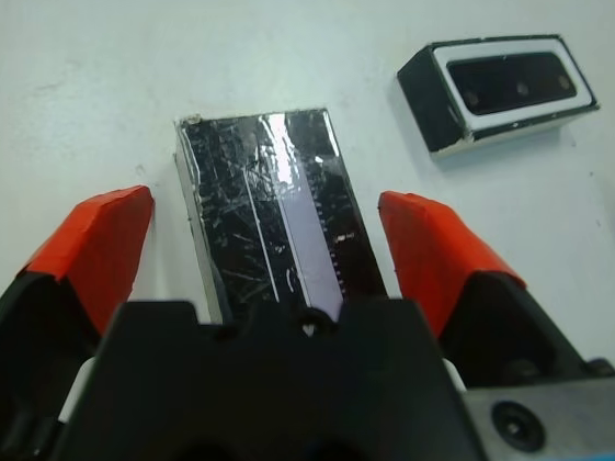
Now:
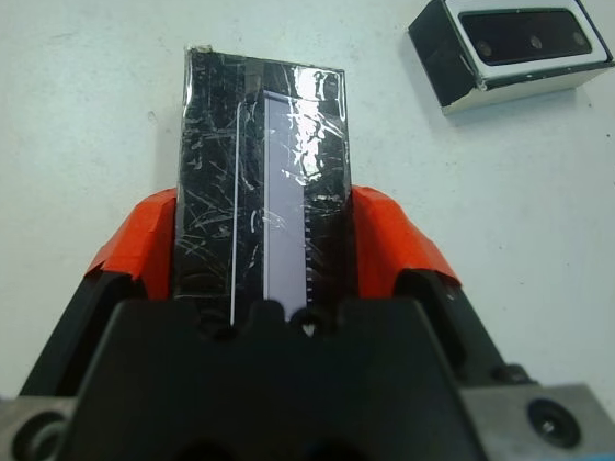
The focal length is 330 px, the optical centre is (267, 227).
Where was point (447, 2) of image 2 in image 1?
[436, 52]
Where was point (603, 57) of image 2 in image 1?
[587, 101]
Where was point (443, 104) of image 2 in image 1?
[431, 150]
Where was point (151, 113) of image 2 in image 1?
[140, 167]
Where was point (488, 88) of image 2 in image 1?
[475, 139]
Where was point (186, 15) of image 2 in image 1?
[176, 65]
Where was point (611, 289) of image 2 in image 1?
[595, 328]
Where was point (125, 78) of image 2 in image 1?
[113, 131]
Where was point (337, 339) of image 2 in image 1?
on the gripper
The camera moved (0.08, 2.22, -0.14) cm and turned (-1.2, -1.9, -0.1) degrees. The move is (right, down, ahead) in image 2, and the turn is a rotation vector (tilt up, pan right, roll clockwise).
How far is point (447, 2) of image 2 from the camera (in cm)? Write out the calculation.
Match in image 1: (436, 52)
Lens distortion: small
Corrected for the turn = (436, 52) rotated by (1.2, 1.9, 0.1) degrees = (452, 40)
Parallax in y = 40 - 2 = 38 px
Pixels from centre = 40 - 227 = -187 px
Depth = (focal length · move down - pixels from centre · move ahead) / parallax = (330 · 2.22 - (-187) · (-0.14)) / 38 = (732.6 - 26.18) / 38 = 706.42 / 38 = 18.6 cm
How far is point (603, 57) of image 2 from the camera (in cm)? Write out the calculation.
Match in image 1: (587, 101)
Lens distortion: too large to triangulate
Estimated depth ≈ 20.7 cm
